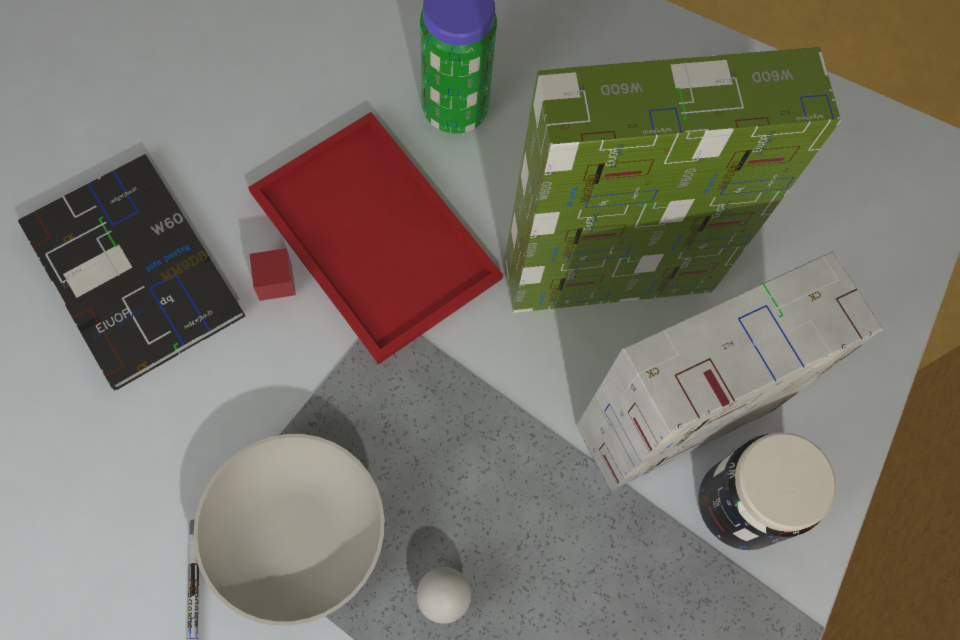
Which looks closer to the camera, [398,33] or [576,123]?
[576,123]

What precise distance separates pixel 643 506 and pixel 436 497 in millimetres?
174

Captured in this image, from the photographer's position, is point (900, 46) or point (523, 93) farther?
point (900, 46)

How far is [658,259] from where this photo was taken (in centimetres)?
78.7

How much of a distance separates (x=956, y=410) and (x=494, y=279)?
27.84 inches

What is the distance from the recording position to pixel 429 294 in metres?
0.863

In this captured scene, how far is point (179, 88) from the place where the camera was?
0.928m

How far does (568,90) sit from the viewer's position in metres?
0.600

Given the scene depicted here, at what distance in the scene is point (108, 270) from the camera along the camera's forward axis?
0.849 meters

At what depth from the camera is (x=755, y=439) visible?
738 mm

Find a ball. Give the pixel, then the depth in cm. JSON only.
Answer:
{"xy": [443, 595], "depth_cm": 73.8}

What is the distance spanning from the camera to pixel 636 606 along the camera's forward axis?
2.569ft

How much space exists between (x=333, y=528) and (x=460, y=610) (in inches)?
4.96

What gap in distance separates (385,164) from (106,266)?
0.265 m

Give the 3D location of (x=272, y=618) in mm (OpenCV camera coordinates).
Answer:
(-158, 228, 736)

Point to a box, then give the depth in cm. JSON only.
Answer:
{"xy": [658, 172], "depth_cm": 63.9}

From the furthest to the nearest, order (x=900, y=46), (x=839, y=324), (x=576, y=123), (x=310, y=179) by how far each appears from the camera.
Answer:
(x=900, y=46) > (x=310, y=179) > (x=839, y=324) > (x=576, y=123)

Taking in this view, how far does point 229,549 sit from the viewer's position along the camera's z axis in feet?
2.534

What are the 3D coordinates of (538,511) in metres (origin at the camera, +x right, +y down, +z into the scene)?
(0.049, 0.160, 0.805)
